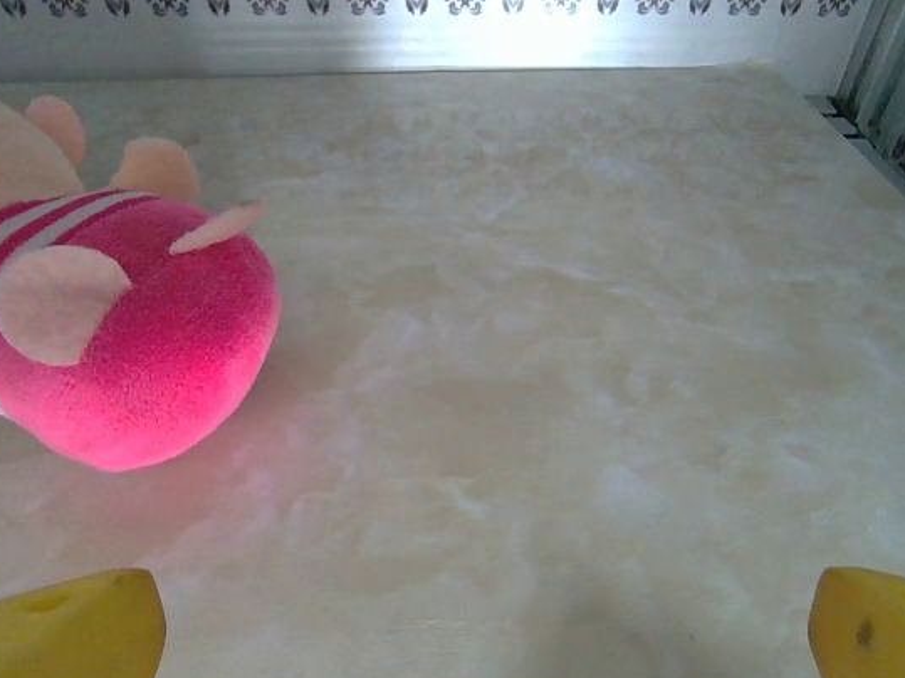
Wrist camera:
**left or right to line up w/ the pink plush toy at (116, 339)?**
left

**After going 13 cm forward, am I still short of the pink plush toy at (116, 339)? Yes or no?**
no

